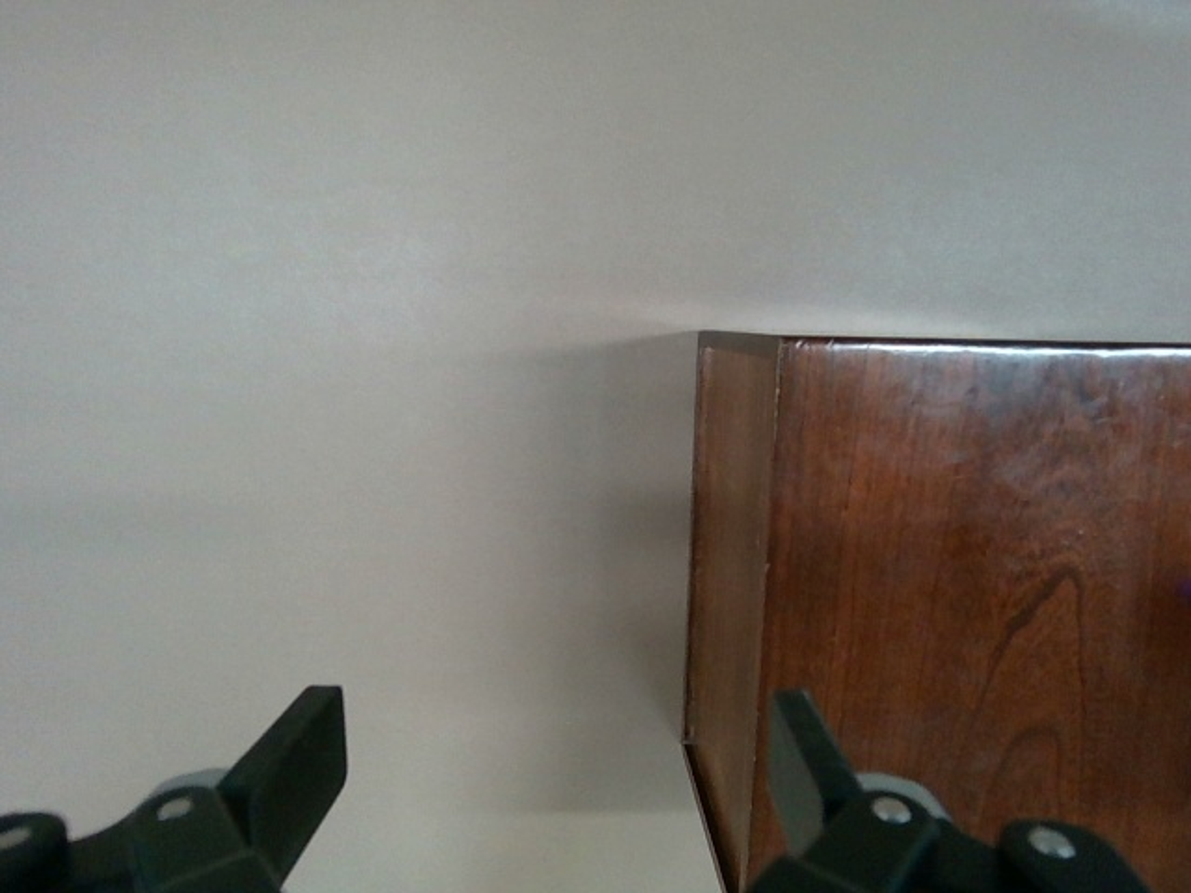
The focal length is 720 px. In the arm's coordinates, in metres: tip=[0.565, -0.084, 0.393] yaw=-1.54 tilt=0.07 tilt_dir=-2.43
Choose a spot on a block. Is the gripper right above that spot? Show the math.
Block: pixel (940, 529)
Spot straight below the gripper: (565, 462)
Gap right in the picture ≈ 0.187 m
Gap up in the picture ≈ -0.006 m
Picture right, in the arm's axes = (cos(yaw), sin(yaw)) = (cos(-1.54), sin(-1.54)) = (0.031, -1.000)
Picture up, in the arm's axes = (-sin(yaw), cos(yaw)) = (1.000, 0.031)
Move = gap right × picture right + gap up × picture up = 0.187 × (0.031, -1.000) + (-0.006) × (1.000, 0.031) = (0.000, -0.187) m
Goal = tip + move = (0.565, -0.084) + (0.000, -0.187) = (0.565, -0.271) m
Length of the move = √(0.000² + (-0.187)²) = 0.187 m
Lined up (within 0.02 m)? 0.187 ≥ 0.02, so no
